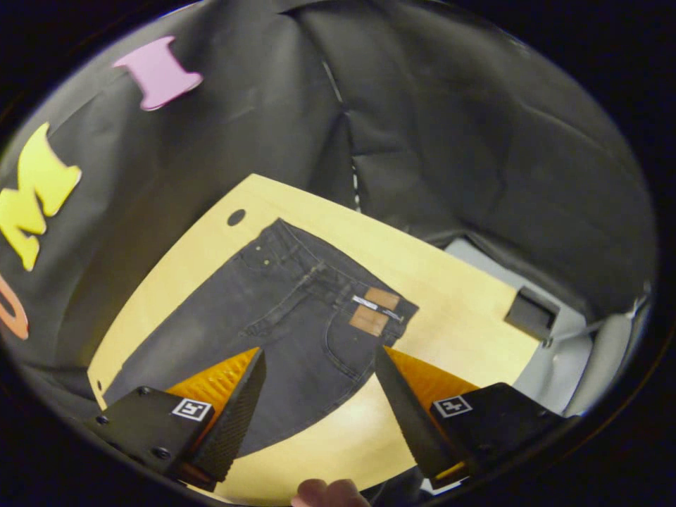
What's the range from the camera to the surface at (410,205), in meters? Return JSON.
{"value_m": 1.000}
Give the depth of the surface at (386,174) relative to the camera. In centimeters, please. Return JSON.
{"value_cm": 88.5}
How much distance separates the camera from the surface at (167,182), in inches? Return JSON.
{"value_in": 16.2}
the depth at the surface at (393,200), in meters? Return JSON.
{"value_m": 0.989}
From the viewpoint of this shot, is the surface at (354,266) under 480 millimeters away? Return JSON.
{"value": true}
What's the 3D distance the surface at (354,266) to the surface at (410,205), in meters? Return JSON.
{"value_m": 0.811}
